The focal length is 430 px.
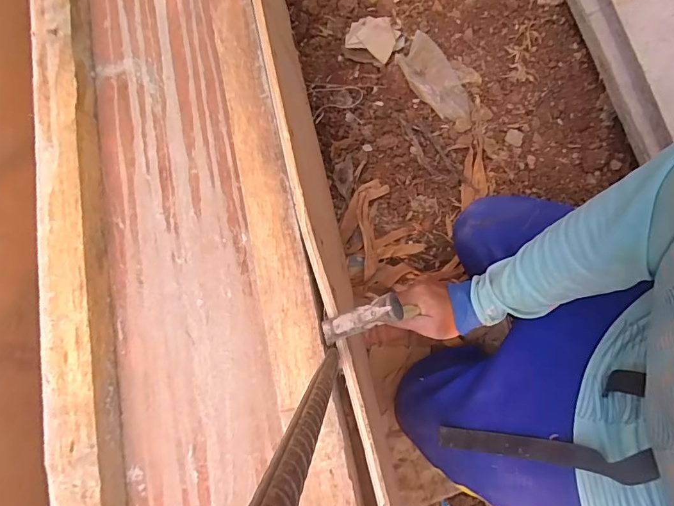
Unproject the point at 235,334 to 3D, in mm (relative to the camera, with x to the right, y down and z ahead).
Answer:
(-113, 90, 505)

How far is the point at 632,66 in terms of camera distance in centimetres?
62.5

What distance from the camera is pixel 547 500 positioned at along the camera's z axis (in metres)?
0.481

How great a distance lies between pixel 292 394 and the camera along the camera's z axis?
447 mm

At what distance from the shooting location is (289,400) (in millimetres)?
446

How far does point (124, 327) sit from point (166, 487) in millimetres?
182

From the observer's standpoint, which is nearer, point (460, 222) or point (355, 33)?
point (460, 222)

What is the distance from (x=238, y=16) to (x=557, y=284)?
20.07 inches

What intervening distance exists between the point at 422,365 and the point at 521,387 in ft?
0.556

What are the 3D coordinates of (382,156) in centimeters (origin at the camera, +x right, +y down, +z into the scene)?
(9.4, -19.6, 83.9)

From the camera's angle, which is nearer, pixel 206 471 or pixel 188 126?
pixel 206 471

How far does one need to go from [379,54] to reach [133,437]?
0.765 metres

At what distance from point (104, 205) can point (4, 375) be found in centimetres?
24.0

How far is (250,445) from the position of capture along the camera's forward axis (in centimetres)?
48.0

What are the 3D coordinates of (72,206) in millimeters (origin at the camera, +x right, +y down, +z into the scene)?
(-308, -57, 528)

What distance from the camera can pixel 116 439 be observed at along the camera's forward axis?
493 millimetres

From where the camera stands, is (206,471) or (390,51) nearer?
(206,471)

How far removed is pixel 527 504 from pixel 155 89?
705mm

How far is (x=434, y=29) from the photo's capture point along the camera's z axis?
0.853m

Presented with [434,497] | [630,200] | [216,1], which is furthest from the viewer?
[434,497]

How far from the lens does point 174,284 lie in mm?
527

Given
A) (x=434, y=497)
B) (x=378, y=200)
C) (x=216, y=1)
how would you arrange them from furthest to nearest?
(x=378, y=200), (x=434, y=497), (x=216, y=1)

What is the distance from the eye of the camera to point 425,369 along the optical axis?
0.653 m
